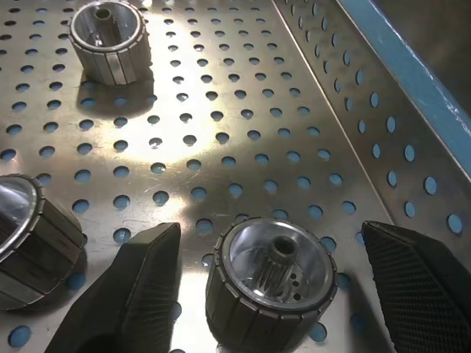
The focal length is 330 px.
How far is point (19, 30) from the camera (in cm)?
18.0
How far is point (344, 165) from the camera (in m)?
0.146
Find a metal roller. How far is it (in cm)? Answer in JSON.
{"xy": [109, 35], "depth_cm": 15.4}
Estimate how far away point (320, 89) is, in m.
0.175
